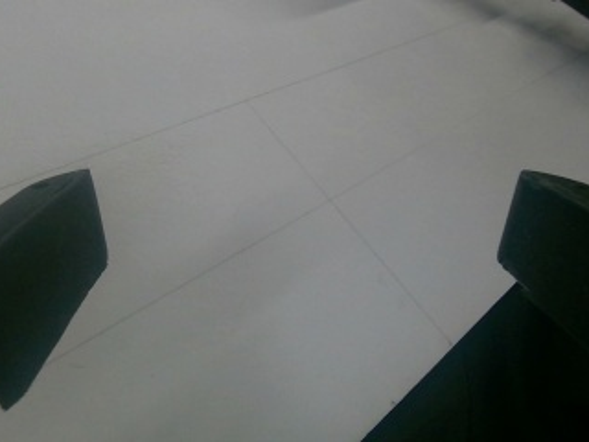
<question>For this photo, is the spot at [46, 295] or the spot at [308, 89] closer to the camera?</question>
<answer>the spot at [46, 295]</answer>
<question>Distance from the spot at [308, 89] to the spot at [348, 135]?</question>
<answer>4.8 centimeters</answer>
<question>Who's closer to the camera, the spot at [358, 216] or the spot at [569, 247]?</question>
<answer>the spot at [569, 247]</answer>
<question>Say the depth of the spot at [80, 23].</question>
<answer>26.8 centimeters</answer>
